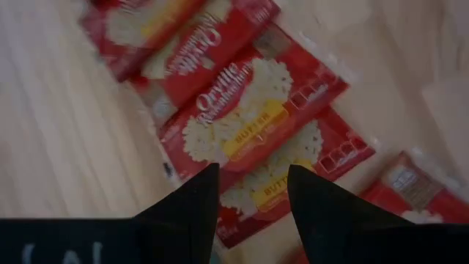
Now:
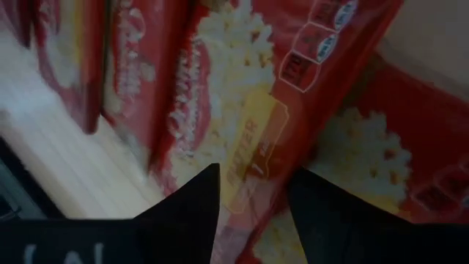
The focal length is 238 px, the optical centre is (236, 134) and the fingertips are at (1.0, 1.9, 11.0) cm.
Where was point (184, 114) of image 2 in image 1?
[215, 98]
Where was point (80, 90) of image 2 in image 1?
[135, 50]
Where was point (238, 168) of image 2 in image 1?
[246, 135]
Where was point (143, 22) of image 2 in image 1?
[221, 39]
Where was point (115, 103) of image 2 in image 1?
[160, 72]
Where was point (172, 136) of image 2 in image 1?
[197, 108]
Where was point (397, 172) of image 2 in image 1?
[316, 148]
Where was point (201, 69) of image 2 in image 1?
[244, 80]
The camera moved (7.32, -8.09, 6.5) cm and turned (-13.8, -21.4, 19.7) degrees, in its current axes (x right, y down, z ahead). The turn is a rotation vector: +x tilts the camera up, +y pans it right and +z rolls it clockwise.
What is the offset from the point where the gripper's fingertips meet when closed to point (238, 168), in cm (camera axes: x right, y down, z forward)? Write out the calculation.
In image 1: (246, 135)
Lens distortion: small
Corrected for the turn = (246, 135) rotated by (13.8, 21.4, -19.7) degrees = (330, 54)
Shift in y = 54 - 168 = -114 px
Pixels from centre = 54 - 134 = -80 px
Depth = (focal length · move down - pixels from centre · move ahead) / shift = (238 · (-8.09) - (-80) · 6.5) / (-114) = (-1925.42 - (-520)) / (-114) = -1405.42 / (-114) = 12.3 cm
Right of the camera = (x - centre x) · depth / focal length = (238 - 236) · 12.3 / 238 = 0.1 cm
Down from the camera = (y - centre y) · depth / focal length = (168 - 134) · 12.3 / 238 = 1.8 cm
Offset = (right, down, depth) - fingertips = (0.1, 1.8, 12.3) - (1.0, 1.9, 11.0) = (-0.9, -0.1, 1.3) cm
Between the fingers? maybe
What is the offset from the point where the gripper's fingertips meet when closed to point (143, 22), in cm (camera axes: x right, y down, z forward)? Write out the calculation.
In image 1: (221, 39)
Lens distortion: small
Corrected for the turn = (221, 39) rotated by (13.8, 21.4, -19.7) degrees = (267, -42)
Shift in x = 267 - 143 = 124 px
Pixels from centre = 267 - 236 = 31 px
Depth = (focal length · move right - pixels from centre · move ahead) / shift = (238 · 7.32 - 31 · 6.5) / 124 = (1742.16 - 201.5) / 124 = 1540.66 / 124 = 12.4 cm
Right of the camera = (x - centre x) · depth / focal length = (143 - 236) · 12.4 / 238 = -4.8 cm
Down from the camera = (y - centre y) · depth / focal length = (22 - 134) · 12.4 / 238 = -5.8 cm
Offset = (right, down, depth) - fingertips = (-4.8, -5.8, 12.4) - (1.0, 1.9, 11.0) = (-5.8, -7.7, 1.4) cm
Between the fingers? no
